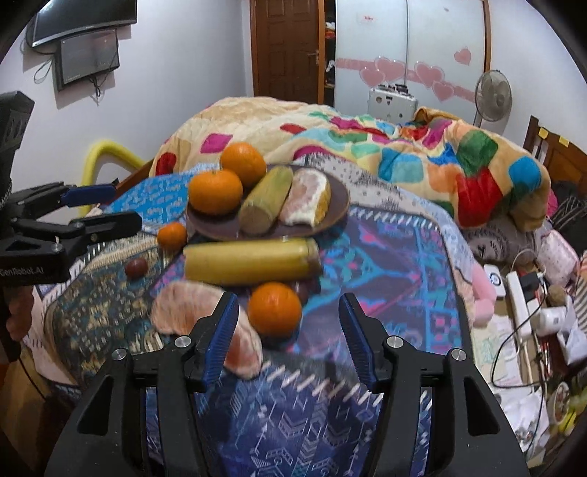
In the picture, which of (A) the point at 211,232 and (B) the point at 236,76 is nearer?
(A) the point at 211,232

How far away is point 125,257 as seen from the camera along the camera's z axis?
0.214 meters

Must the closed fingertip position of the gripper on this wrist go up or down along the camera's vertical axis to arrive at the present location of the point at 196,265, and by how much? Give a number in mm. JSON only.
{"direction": "up", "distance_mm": 20}

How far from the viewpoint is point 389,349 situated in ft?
0.221

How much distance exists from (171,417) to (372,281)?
7.07 inches

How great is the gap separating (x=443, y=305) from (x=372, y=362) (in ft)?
0.467

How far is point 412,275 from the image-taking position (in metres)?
0.186

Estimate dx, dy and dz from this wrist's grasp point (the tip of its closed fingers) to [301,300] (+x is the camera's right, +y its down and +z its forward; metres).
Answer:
(0.010, 0.007, 0.041)

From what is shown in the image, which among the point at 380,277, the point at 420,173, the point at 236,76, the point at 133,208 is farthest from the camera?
the point at 236,76

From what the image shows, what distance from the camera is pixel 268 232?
0.723ft

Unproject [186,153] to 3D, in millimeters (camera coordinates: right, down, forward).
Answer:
(-321, -287, 635)

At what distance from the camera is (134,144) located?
3.674ft

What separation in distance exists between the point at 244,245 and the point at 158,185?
0.279 m

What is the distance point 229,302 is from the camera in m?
0.103

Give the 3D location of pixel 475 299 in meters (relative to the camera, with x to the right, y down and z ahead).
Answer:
(0.373, 0.112, 0.323)

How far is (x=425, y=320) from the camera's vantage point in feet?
0.491

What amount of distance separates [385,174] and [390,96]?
126.3cm

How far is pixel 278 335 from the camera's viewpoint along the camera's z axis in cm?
13.8

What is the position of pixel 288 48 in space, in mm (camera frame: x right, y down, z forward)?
(19, -2156, 1819)

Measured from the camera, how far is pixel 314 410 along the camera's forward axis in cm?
11.0

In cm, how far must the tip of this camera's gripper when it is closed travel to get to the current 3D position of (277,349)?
3.9

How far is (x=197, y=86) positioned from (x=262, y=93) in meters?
1.014

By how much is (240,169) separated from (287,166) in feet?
0.314

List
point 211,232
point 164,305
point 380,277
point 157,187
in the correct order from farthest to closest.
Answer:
point 157,187
point 211,232
point 380,277
point 164,305

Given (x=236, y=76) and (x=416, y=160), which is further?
(x=236, y=76)

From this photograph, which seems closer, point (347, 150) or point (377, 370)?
point (377, 370)

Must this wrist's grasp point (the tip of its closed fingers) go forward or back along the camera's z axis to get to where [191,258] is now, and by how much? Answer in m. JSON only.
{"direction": "forward", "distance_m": 0.037}
